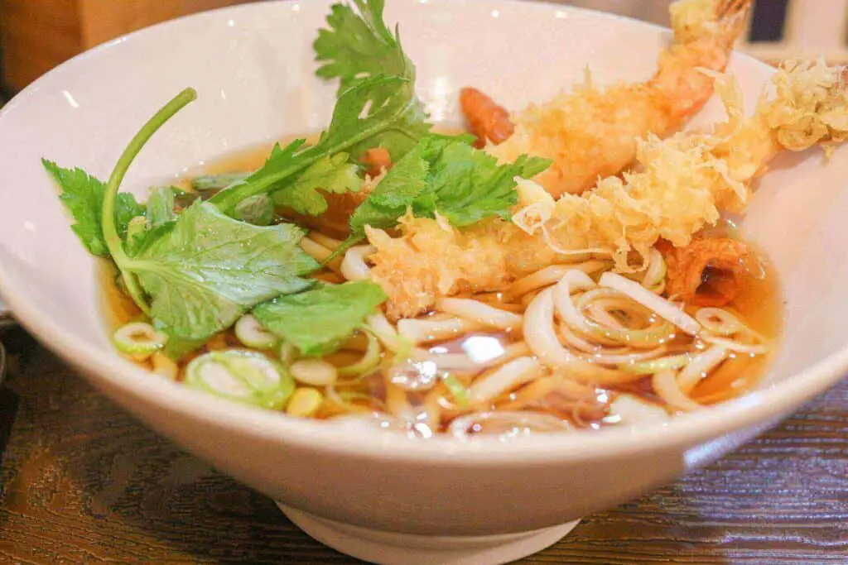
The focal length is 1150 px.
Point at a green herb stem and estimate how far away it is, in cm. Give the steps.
Position in the image: (117, 181)
Edge pixels: (127, 289), (186, 88)
Size in the image = √((186 - 127)² + (289 - 88)²) = 209 px
Actual size ≈ 4.9 cm
Distance = focal length × actual size / size in the image = 1150 × 4.9 / 209 = 27.0 cm
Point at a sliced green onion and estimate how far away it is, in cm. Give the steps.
Position in the image: (241, 378)
Edge pixels: (186, 366), (293, 388)
Size in the image = √((293 - 186)² + (388 - 366)²) = 109 px
Actual size ≈ 2.4 cm
Distance = focal length × actual size / size in the image = 1150 × 2.4 / 109 = 25.3 cm
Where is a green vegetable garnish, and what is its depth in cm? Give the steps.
Position in the image: (187, 249)
Edge pixels: (45, 165), (299, 289)
Size in the image = √((299 - 45)² + (289 - 165)²) = 283 px
Actual size ≈ 6.4 cm
Distance = focal length × actual size / size in the image = 1150 × 6.4 / 283 = 26.0 cm
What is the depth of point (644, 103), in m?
0.33
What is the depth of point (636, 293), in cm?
28.9
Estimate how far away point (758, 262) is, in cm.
30.1
